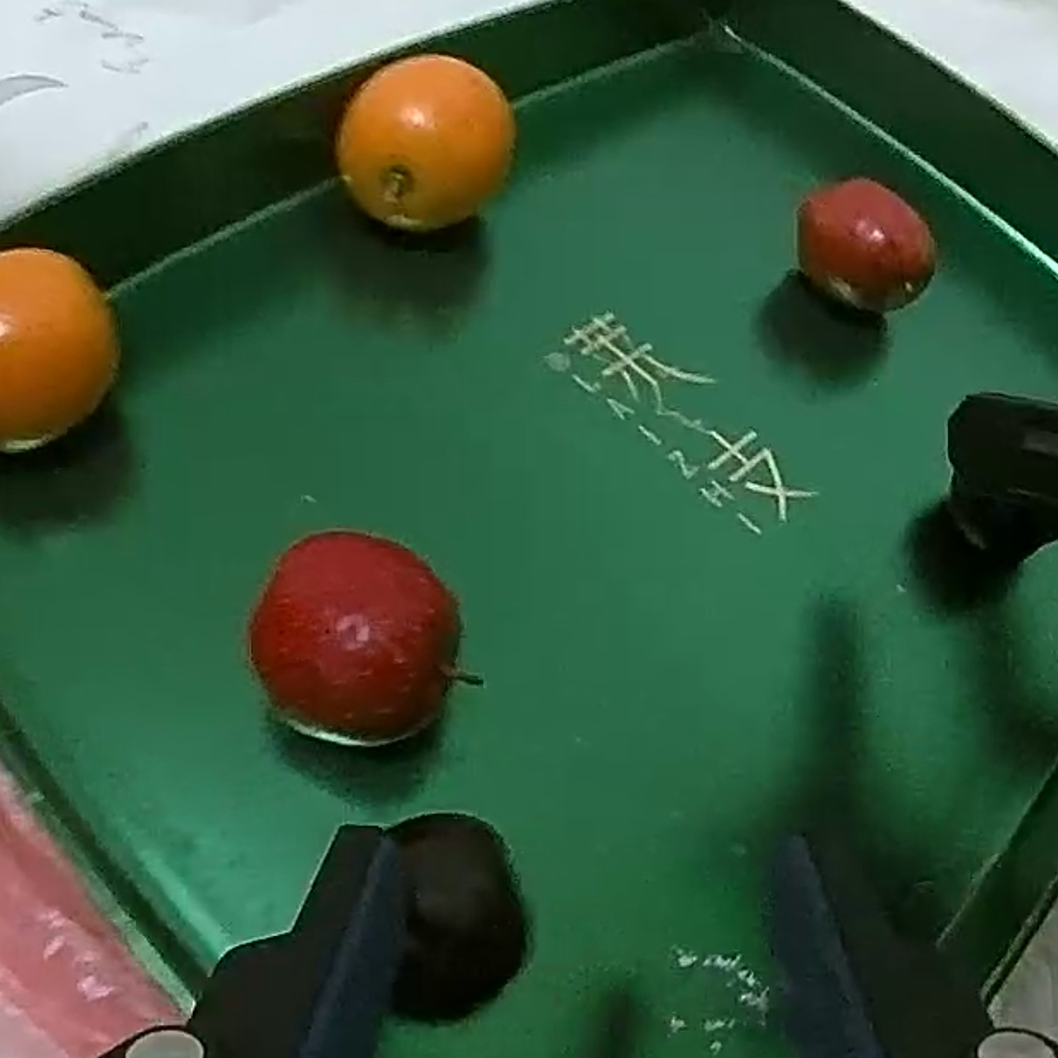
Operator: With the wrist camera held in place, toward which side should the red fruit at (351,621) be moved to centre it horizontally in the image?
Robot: right
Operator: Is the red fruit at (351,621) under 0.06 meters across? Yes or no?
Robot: yes
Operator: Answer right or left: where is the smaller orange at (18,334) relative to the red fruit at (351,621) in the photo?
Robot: left
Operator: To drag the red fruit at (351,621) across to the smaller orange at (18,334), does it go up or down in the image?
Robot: up
